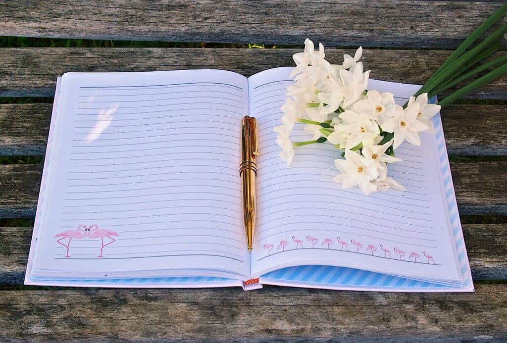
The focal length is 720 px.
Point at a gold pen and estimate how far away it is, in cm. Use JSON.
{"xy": [248, 175], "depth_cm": 52.4}
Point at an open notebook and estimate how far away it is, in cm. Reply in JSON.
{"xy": [189, 195], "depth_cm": 51.8}
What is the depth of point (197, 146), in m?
0.54
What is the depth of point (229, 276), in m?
0.49
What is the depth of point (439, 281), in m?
0.50
